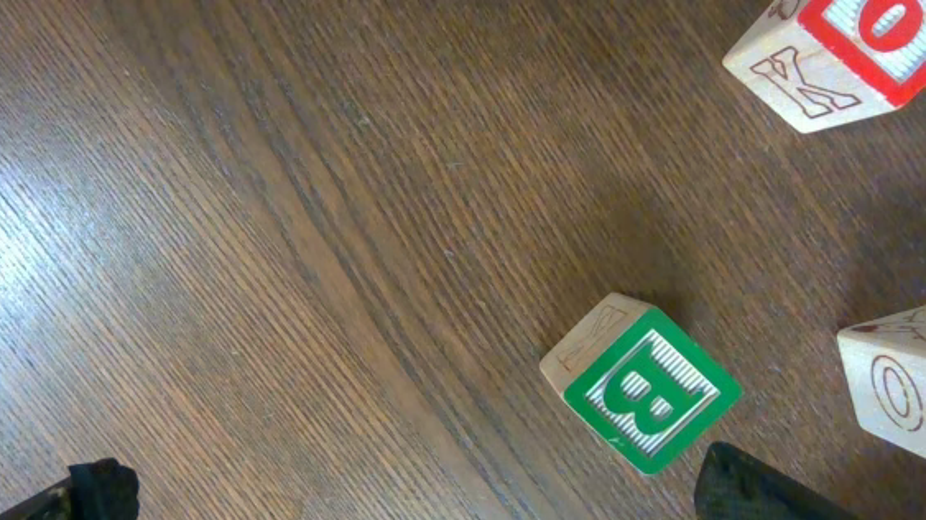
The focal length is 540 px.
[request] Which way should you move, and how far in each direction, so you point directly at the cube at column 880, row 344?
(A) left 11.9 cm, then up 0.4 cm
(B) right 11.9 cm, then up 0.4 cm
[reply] (B)
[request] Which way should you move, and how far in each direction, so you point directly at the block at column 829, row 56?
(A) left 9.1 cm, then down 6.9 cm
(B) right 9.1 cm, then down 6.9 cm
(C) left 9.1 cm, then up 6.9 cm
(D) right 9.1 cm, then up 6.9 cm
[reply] (D)
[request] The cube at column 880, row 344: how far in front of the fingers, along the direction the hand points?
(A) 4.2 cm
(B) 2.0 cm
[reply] (A)
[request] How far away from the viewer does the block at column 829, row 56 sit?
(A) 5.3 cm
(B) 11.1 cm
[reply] (B)
